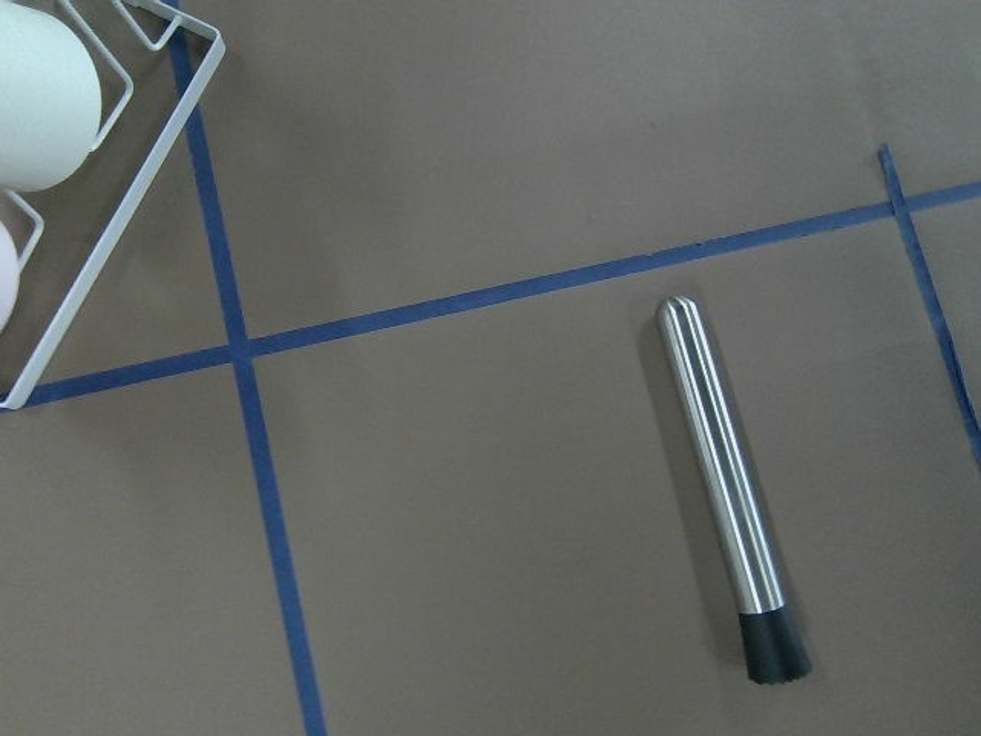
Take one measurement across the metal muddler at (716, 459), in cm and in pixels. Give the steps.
True size ≈ 20.8 cm
Endpoints: (668, 300), (783, 682)
Apparent size = √((783 - 668)² + (682 - 300)²) = 399 px
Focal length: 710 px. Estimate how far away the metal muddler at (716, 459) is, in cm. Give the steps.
Distance = focal length × true size / apparent size = 710 × 20.8 / 399 = 37.0 cm
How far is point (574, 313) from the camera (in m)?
0.403
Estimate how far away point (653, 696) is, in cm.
37.8
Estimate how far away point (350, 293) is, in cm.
38.8
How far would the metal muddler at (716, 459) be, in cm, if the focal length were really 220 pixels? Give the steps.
Distance = focal length × true size / apparent size = 220 × 20.8 / 399 = 11.5 cm
